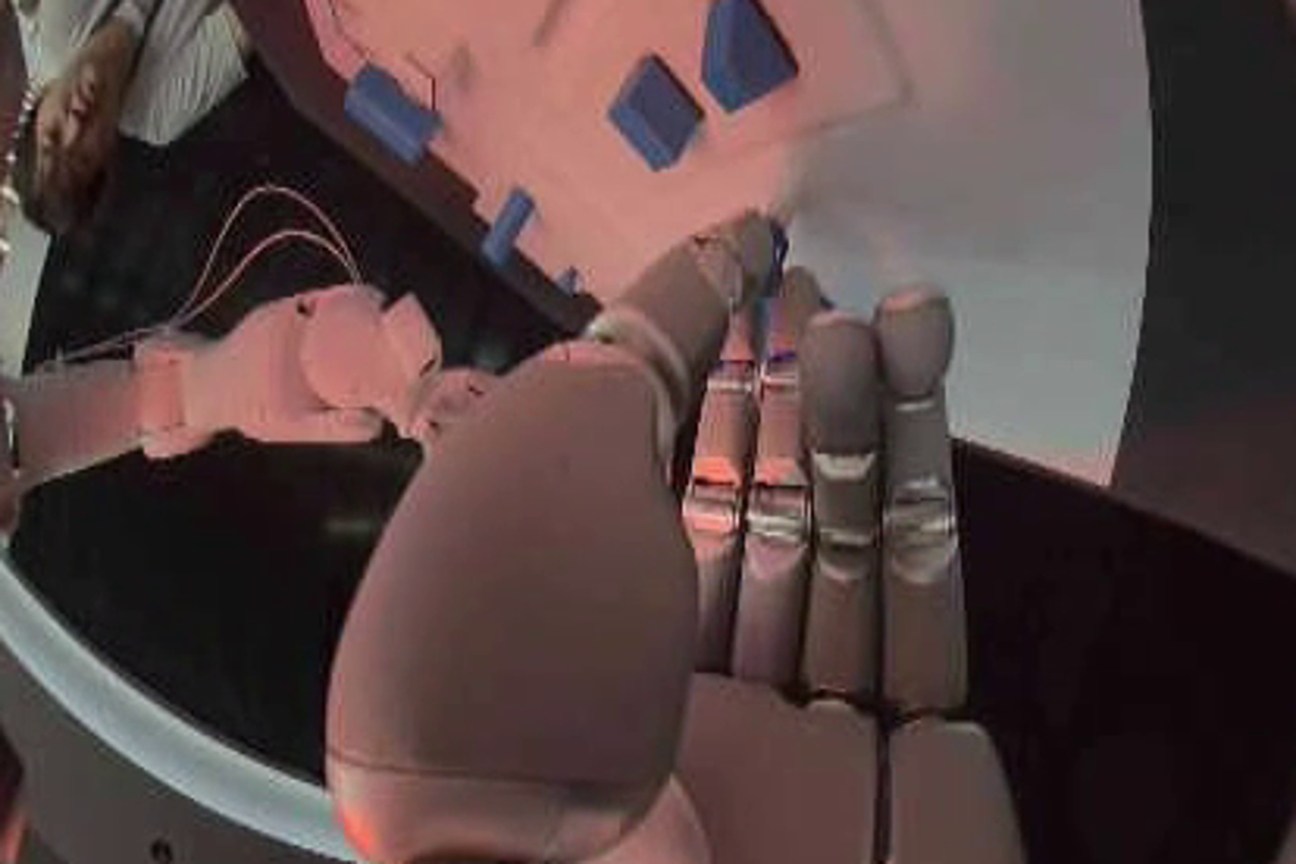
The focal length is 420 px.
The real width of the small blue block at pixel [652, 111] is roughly 2 centimetres.
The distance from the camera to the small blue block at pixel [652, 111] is 10 centimetres.
